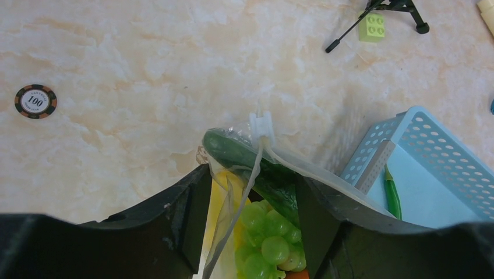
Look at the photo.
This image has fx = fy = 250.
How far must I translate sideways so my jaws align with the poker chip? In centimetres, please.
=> 24.7 centimetres left
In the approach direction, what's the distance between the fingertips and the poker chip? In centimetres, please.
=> 13.9 centimetres
